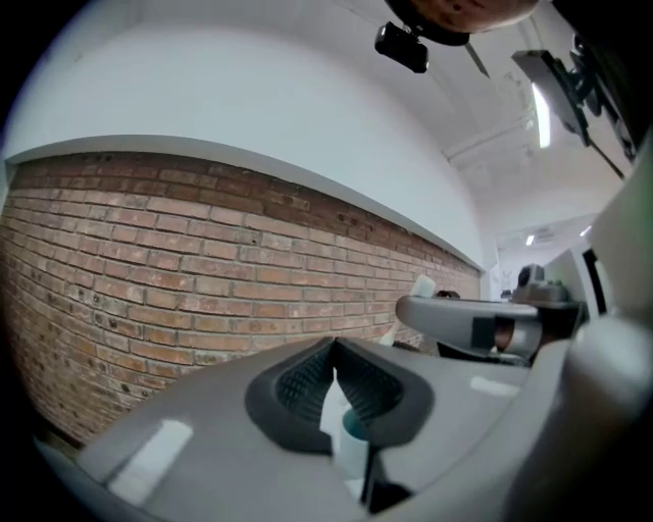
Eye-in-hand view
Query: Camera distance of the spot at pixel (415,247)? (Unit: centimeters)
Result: Around 94.2 centimeters
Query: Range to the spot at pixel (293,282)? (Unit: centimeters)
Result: Around 52.5 centimeters
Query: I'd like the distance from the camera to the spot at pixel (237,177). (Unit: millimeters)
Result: Around 462 millimeters
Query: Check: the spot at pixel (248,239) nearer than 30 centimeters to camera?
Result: No
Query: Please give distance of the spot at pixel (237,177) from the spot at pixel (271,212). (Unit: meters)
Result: Around 0.182 meters
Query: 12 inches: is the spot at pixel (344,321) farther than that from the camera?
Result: Yes
